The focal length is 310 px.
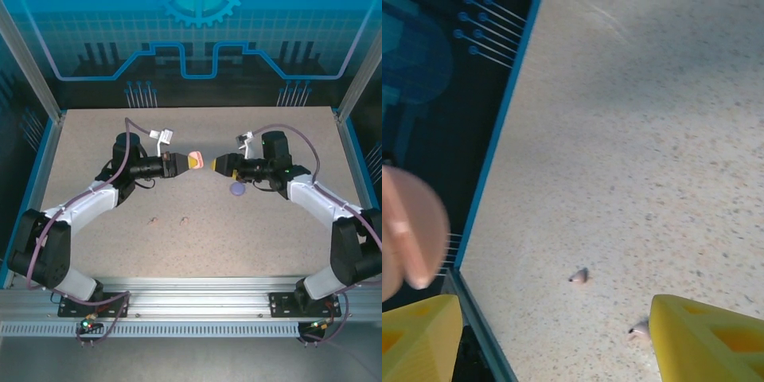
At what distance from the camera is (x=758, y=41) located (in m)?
0.265

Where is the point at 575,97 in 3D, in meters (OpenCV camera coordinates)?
(0.002, -0.140, 0.469)

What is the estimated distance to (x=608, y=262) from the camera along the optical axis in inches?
13.43

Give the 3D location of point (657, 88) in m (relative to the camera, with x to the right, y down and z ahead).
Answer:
(0.090, -0.110, 0.342)

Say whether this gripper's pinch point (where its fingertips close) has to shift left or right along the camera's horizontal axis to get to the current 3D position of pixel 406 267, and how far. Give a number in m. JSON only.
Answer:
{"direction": "left", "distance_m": 0.054}

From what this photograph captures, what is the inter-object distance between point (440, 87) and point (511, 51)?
0.191m

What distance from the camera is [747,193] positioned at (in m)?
0.245

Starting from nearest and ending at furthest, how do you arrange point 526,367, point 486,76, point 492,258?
point 526,367 → point 492,258 → point 486,76

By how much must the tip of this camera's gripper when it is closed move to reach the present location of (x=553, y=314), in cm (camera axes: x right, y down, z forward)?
(-2.0, 12.3, 30.3)

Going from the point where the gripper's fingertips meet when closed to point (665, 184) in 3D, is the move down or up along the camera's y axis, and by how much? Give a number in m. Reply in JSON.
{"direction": "up", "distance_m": 0.041}

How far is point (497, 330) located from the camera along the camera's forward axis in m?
0.500

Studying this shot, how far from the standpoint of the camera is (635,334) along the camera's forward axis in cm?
28.8

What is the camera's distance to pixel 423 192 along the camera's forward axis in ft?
0.347

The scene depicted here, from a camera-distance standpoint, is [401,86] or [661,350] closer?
[661,350]

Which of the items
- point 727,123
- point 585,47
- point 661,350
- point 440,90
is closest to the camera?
point 661,350

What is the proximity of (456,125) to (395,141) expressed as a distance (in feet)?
0.441

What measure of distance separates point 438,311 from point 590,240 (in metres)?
0.303

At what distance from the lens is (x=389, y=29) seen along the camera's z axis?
58.5 cm

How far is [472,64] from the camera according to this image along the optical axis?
684mm

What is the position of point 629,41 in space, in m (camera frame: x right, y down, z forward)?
(0.071, -0.188, 0.396)

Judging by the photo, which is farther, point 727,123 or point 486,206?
point 486,206

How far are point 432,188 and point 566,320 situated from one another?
487 millimetres

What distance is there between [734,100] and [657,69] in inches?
4.09

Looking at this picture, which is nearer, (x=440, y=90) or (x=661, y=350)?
(x=661, y=350)

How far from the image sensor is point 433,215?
0.351 feet

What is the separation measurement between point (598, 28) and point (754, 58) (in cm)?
25.8

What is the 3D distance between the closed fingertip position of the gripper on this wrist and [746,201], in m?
0.207
